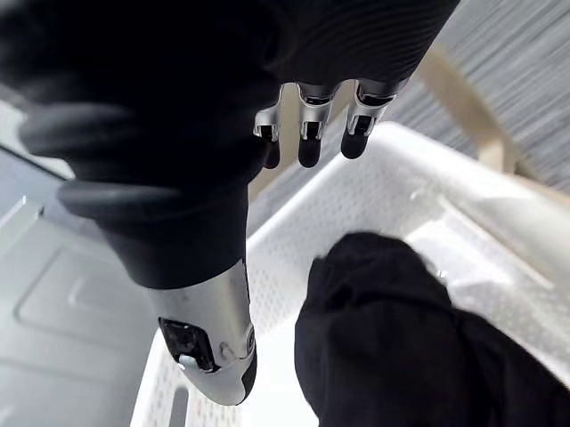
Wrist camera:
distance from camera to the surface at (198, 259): 6.3 cm
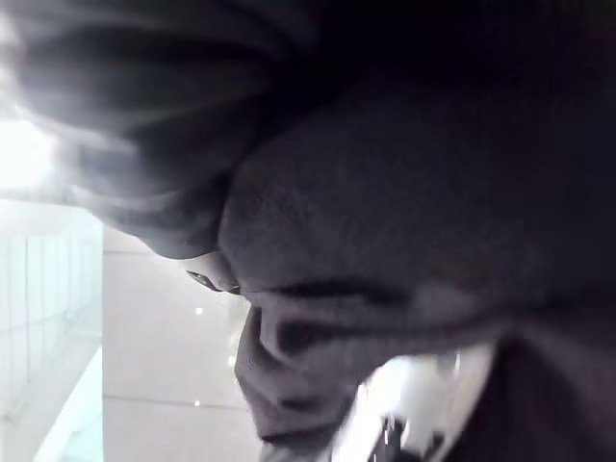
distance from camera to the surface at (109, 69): 5.8 cm
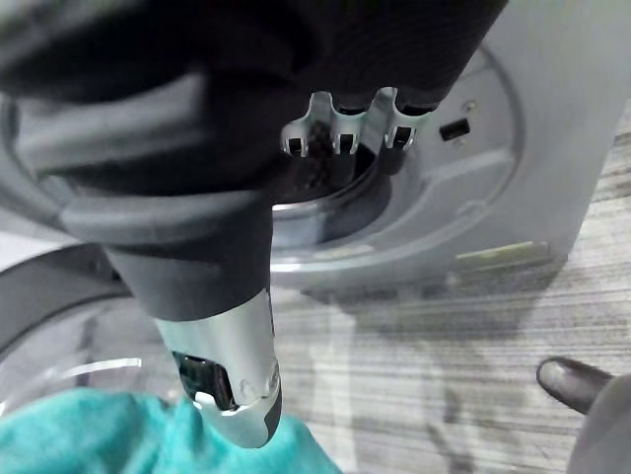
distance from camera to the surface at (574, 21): 10.4 cm
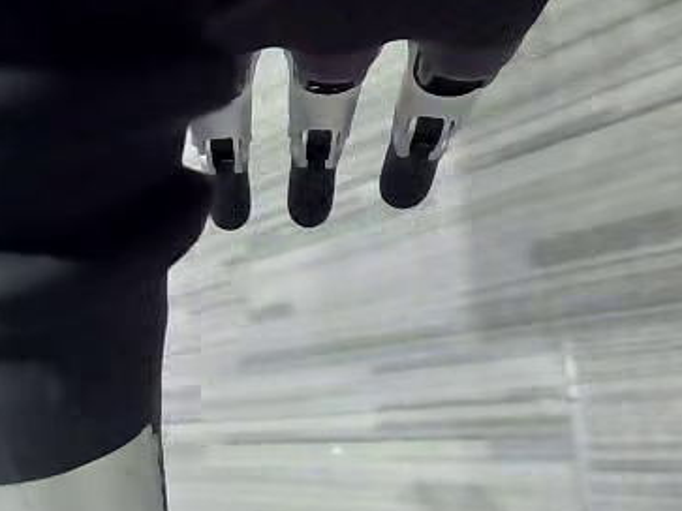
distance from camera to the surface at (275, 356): 87.3 cm
